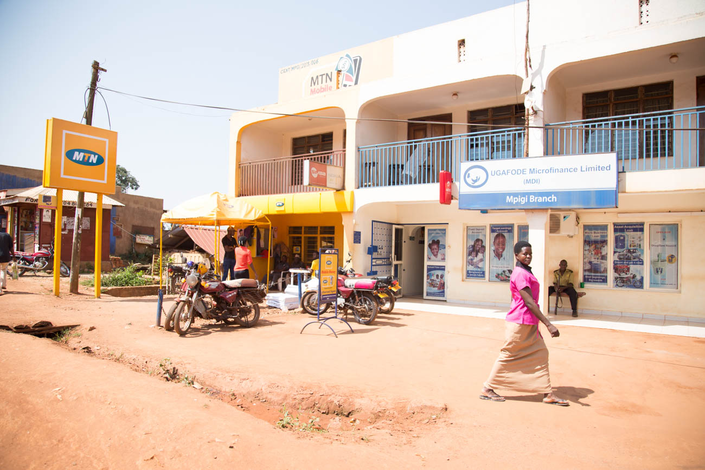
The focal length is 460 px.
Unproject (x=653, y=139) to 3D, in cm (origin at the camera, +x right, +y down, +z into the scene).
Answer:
(689, -218, 1059)

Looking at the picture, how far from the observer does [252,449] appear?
3.60m

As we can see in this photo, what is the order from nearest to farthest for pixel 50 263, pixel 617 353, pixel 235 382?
1. pixel 235 382
2. pixel 617 353
3. pixel 50 263

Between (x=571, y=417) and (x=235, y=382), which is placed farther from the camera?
(x=235, y=382)

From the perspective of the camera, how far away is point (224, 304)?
8.85 m

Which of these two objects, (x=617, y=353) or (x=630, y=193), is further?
(x=630, y=193)

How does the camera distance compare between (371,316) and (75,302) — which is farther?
(75,302)

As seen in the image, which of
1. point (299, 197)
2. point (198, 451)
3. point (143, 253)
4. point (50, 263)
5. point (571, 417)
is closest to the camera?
point (198, 451)

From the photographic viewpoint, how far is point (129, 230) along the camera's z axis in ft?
82.5

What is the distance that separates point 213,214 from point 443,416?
9206 millimetres

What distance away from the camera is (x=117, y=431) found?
153 inches

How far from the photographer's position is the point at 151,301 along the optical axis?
12516 millimetres

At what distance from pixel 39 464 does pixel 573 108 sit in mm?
12539

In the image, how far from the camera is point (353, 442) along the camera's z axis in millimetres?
3924

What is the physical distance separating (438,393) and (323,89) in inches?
506

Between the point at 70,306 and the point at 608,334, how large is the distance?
1155 centimetres

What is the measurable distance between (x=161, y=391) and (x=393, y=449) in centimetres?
272

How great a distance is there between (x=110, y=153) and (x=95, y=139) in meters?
0.52

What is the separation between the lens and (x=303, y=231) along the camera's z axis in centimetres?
1636

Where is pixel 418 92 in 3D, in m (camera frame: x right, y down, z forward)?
(1.80, -3.84, 12.51)

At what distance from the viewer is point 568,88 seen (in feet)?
38.5

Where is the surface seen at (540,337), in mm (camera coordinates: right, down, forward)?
(1980, 1086, 4875)

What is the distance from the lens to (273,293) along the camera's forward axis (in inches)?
523
